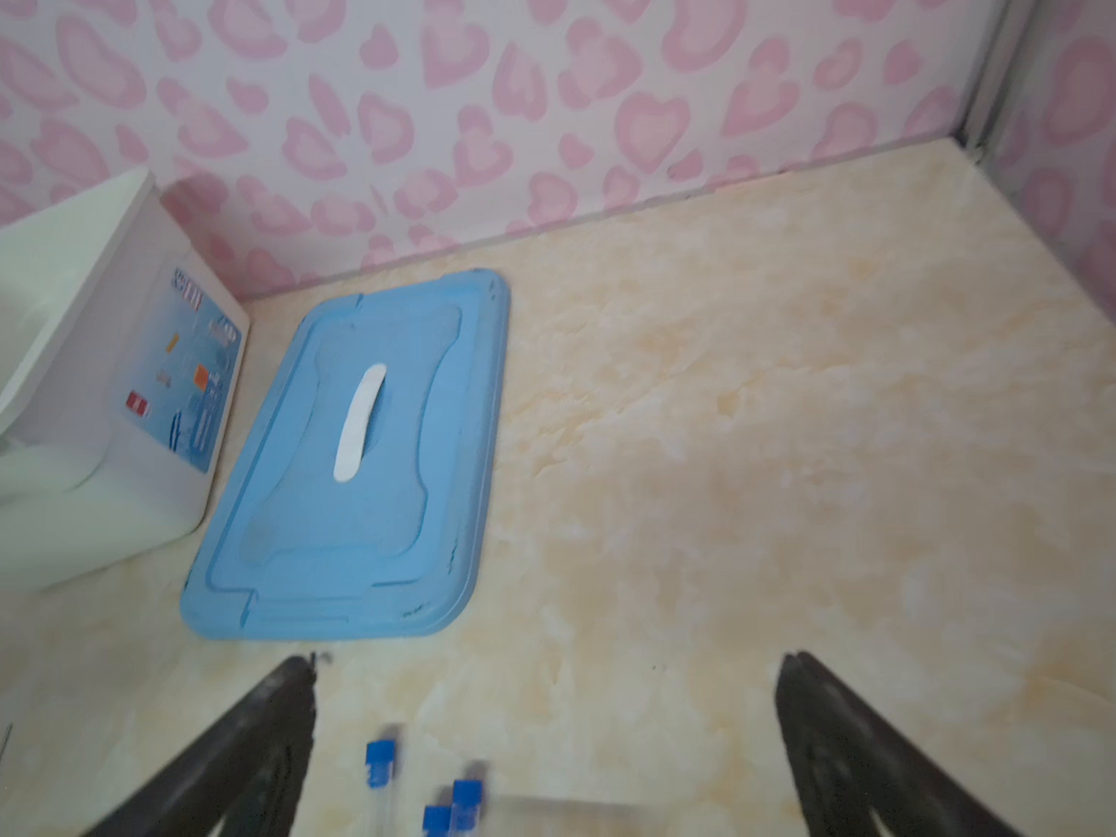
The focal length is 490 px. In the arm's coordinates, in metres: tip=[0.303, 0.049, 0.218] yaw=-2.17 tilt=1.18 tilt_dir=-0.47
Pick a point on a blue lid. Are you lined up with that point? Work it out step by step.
Blue lid: pixel (324, 558)
Spot straight below the gripper: (659, 777)
Error right in the image ≈ -0.222 m
Error up in the image ≈ 0.128 m
Image right, in the arm's axes = (cos(yaw), sin(yaw)) = (cos(-2.17), sin(-2.17)) = (-0.564, -0.826)
Image up, in the arm's axes = (-sin(yaw), cos(yaw)) = (0.826, -0.564)
Move = error right · image right + error up · image up = -0.222 · (-0.564, -0.826) + 0.128 · (0.826, -0.564) = (0.231, 0.111) m
New position = tip + move = (0.303, 0.049) + (0.231, 0.111) = (0.534, 0.160) m
Length of the move = √(0.231² + 0.111²) = 0.256 m
Lined up (within 0.02 m)? 0.256 ≥ 0.02, so no
